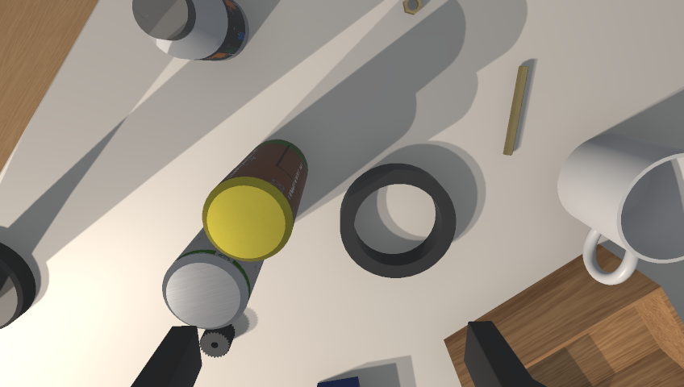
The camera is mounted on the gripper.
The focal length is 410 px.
Checking: how far is the nut near (408,10) from my camera right now (cm)? Roughly is fine.
32 centimeters
Determine the additional camera distance of the gear near (217,341) over the can near (257,202). [cm] Roughly is fine.
16 centimeters
Check which of the mug near (645,208) and the point at (219,288) is farther from the camera.
the mug near (645,208)
Give the depth of the bottle near (194,27) relative to the camera. [cm] Roughly is fine.
24 centimeters
